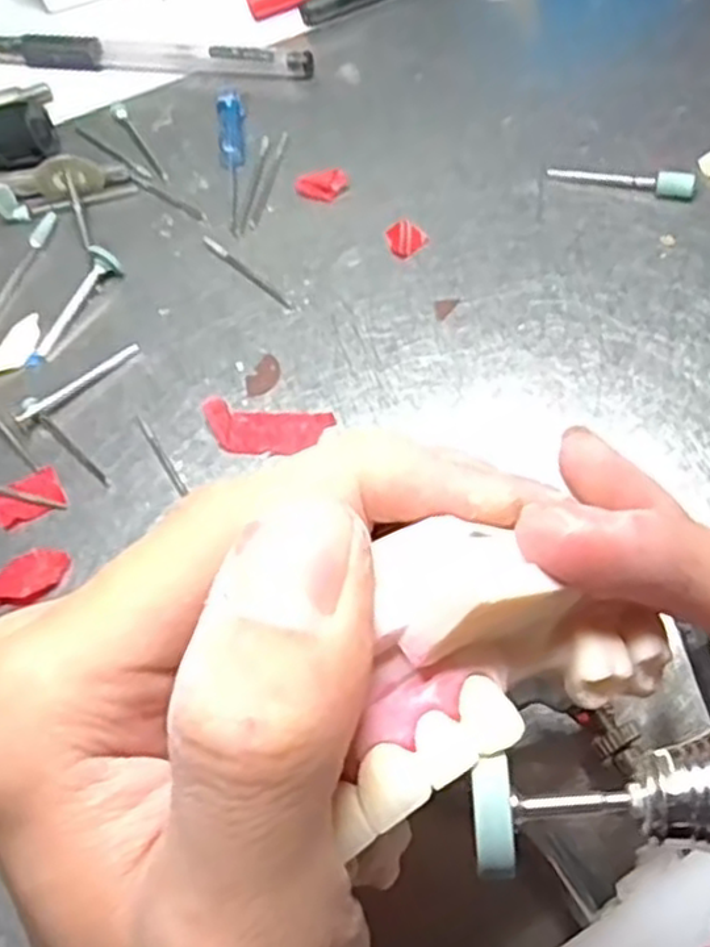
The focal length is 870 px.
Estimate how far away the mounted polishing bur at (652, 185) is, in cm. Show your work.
Edge pixels: (546, 174), (696, 188)
Real size ≈ 5.0 cm
Apparent size = √((696 - 546)² + (188 - 174)²) = 151 px
Distance = focal length · real size / apparent size = 870 · 5.0 / 151 = 28.8 cm
